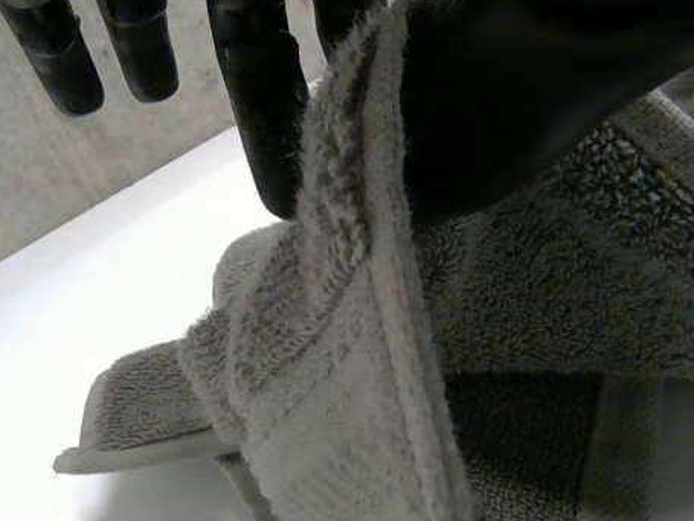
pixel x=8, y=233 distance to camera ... 0.671 m
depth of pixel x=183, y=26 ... 0.770 m
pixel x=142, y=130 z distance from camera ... 0.754 m
